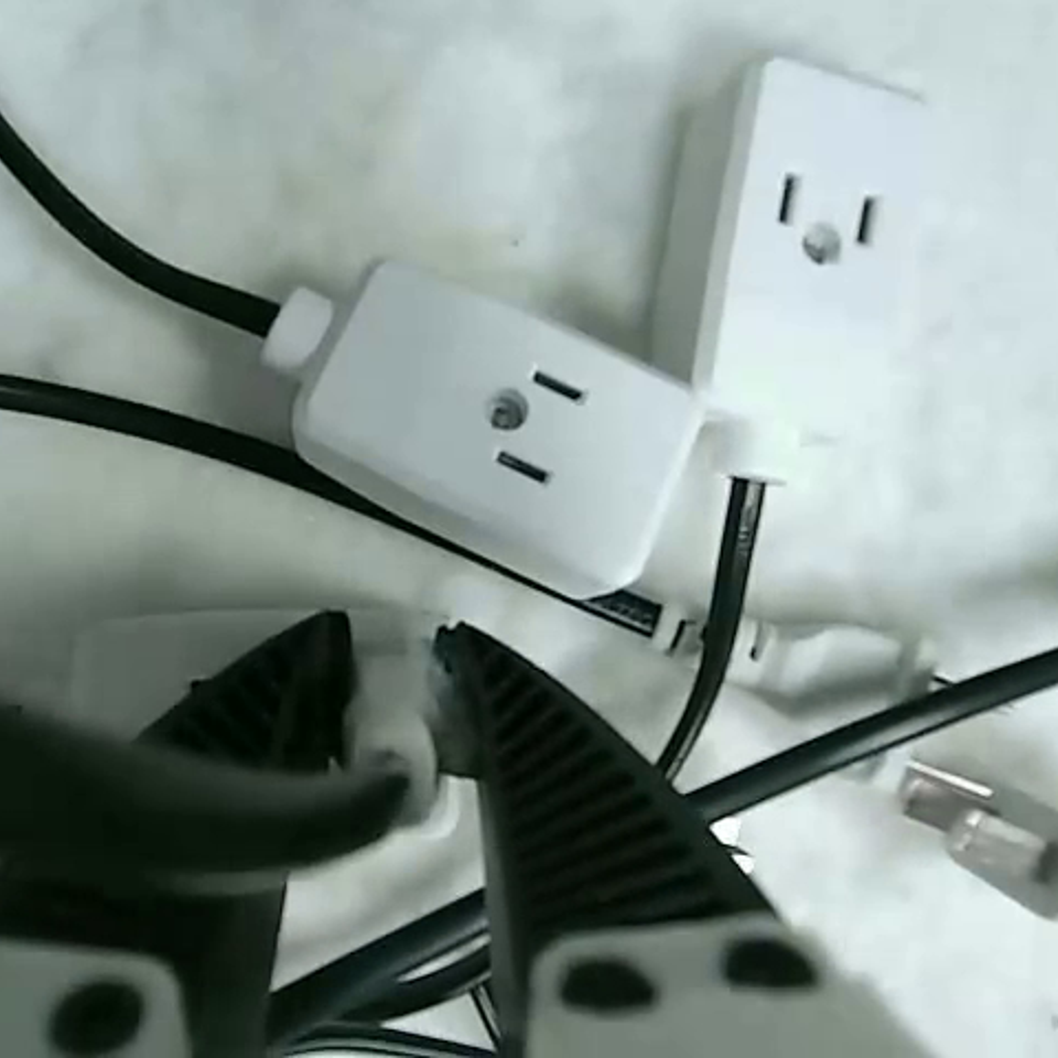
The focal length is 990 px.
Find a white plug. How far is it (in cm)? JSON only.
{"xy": [781, 292], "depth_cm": 12.7}
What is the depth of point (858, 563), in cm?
14.4
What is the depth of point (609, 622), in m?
0.141
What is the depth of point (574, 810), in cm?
9.8
